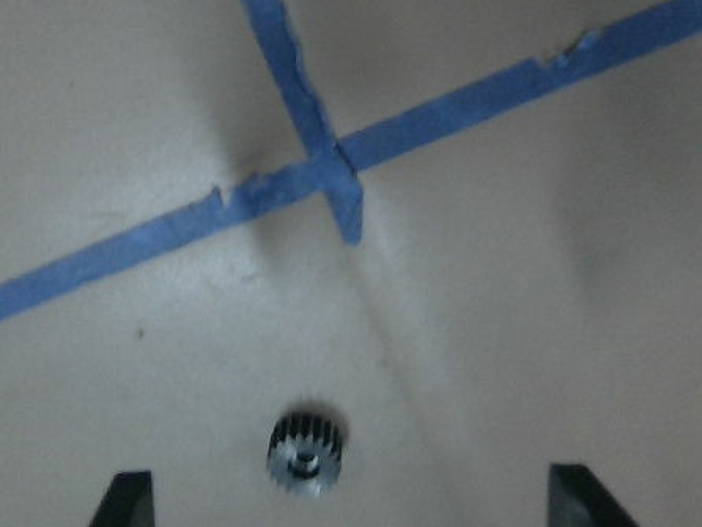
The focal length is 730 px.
Is the gear within a radius of 3 inches around the gripper fingertips?
yes

